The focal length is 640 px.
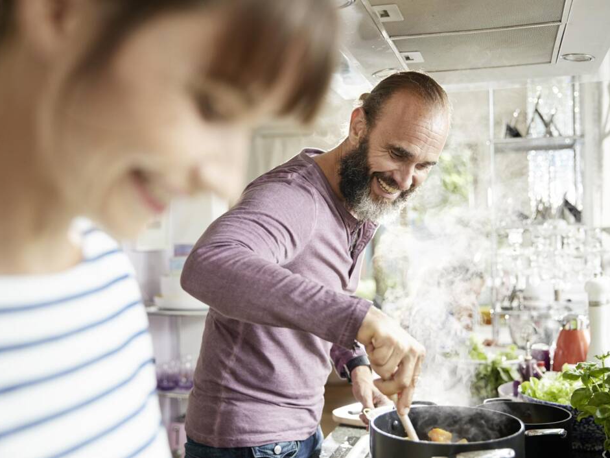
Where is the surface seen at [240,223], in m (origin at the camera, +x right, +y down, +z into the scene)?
(-0.11, -0.01, 1.05)

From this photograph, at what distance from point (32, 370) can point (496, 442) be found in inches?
23.3

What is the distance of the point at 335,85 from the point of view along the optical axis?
1.73m

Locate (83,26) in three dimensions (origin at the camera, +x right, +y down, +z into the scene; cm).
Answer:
(-12, -11, 34)

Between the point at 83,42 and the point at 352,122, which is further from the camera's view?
the point at 352,122

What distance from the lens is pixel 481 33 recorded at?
133cm

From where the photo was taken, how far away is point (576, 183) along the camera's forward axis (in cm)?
445

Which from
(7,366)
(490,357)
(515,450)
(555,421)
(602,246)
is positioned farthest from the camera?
(602,246)

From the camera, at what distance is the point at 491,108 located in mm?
4060

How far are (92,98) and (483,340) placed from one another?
323 cm

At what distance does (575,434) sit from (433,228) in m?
2.62

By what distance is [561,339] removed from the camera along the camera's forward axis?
183 centimetres

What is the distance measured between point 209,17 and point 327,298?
23.0 inches

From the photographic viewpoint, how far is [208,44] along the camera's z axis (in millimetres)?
343

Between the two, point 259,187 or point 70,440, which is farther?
point 259,187

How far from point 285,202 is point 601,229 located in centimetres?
361

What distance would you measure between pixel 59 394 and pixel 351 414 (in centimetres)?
109

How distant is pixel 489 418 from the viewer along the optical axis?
1.07m

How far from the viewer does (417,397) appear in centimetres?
165

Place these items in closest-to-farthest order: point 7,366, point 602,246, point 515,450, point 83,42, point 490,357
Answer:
point 83,42 < point 7,366 < point 515,450 < point 490,357 < point 602,246

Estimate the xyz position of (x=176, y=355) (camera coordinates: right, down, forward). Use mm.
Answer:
(-747, 734, 3757)

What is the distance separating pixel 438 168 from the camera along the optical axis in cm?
588

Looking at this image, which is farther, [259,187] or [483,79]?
[483,79]
